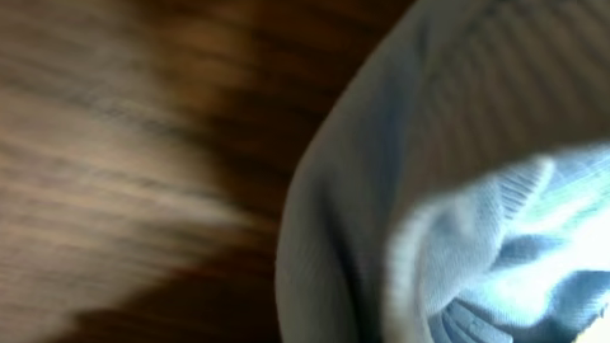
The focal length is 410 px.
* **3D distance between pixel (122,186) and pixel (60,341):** 2.1 inches
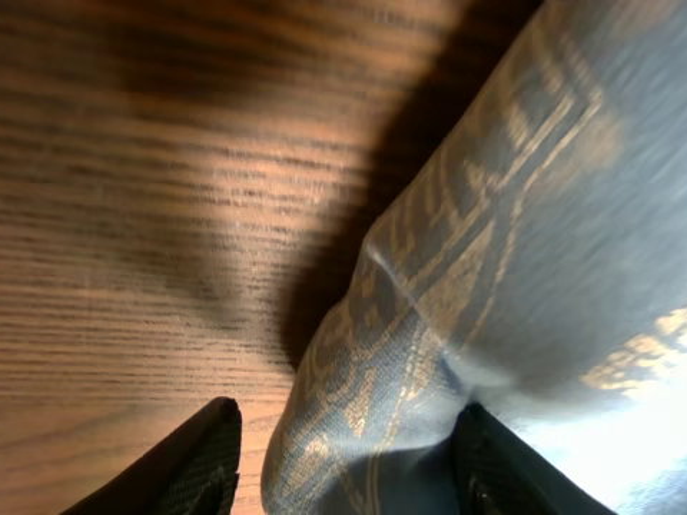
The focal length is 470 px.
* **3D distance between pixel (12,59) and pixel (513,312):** 3.4 inches
